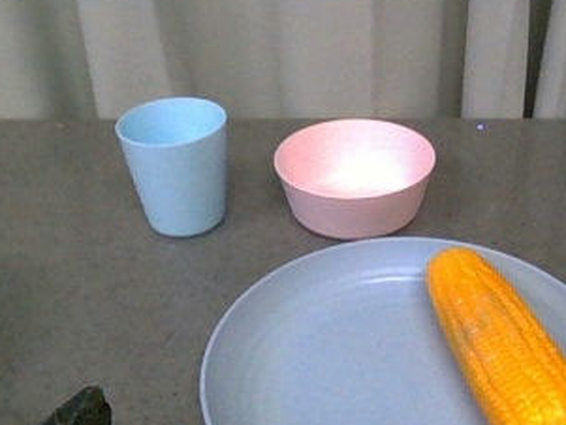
If this image were shown on a transparent display and viewed from its front, is the cup @ x=187, y=204 to the right or left of the corn @ x=540, y=410?
Answer:
left
If something moved straight from the lens to each object at the same pace, which trip, to the corn @ x=540, y=410 or the cup @ x=187, y=204, would be slower?
Answer:
the cup
Is the corn @ x=540, y=410 neither right of the centre nor in the exact middle of the photo?
Answer:
no
Which way must the camera pan, right or left, for the cup @ x=187, y=204 to leave the frame without ever passing the middle?
Answer:
right
